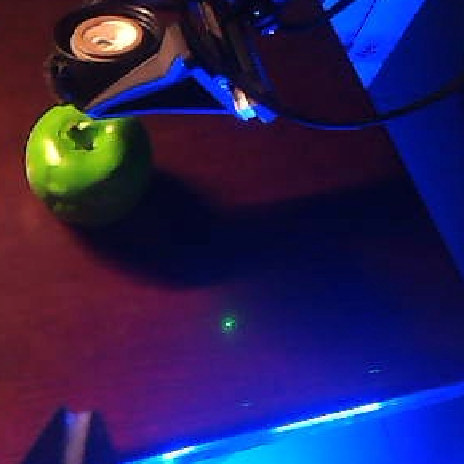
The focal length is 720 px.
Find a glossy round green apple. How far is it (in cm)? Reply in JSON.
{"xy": [88, 162], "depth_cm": 44.0}
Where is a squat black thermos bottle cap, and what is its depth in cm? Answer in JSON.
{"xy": [104, 37], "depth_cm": 39.6}
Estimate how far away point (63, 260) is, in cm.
47.6
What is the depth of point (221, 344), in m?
0.46
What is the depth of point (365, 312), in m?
0.49
